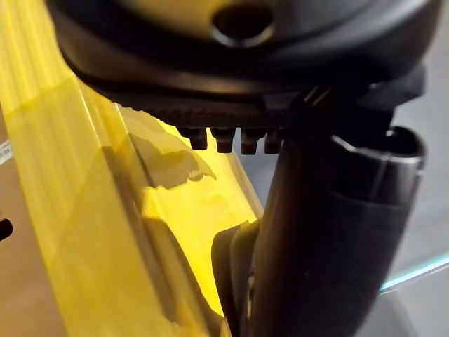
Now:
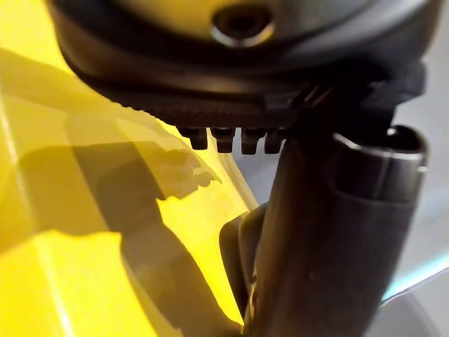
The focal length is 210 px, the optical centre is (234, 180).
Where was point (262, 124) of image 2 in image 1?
on the gripper
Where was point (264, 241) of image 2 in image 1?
on the gripper
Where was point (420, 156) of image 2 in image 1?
on the gripper
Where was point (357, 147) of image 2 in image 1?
on the gripper
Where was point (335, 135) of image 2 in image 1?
on the gripper
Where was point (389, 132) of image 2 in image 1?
on the gripper
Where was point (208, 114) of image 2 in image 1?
on the gripper
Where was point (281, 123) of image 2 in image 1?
on the gripper
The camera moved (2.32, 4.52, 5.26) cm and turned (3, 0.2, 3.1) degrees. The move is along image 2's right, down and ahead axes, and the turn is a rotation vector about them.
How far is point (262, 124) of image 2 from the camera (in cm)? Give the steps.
Match in image 1: it moves with the camera, so can't triangulate
Depth by eye ≈ 6.4 cm
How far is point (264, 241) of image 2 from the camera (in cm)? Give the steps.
Match in image 1: it moves with the camera, so can't triangulate
Depth by eye ≈ 6.8 cm
